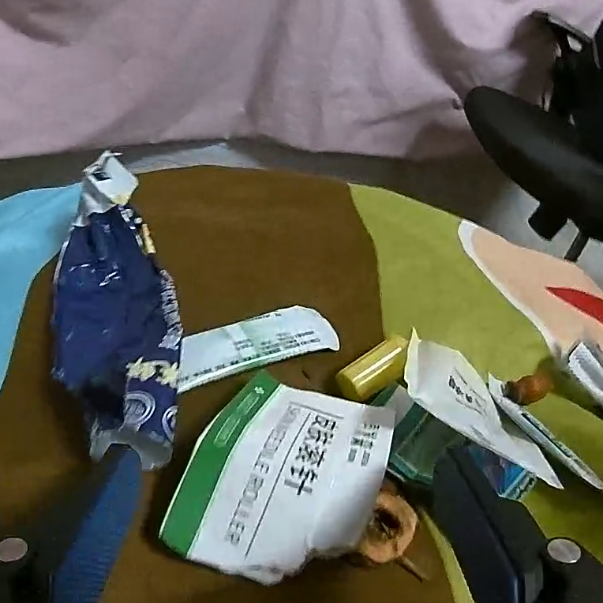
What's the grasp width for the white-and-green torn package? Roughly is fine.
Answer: 51 mm
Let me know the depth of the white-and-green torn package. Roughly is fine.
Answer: 121 mm
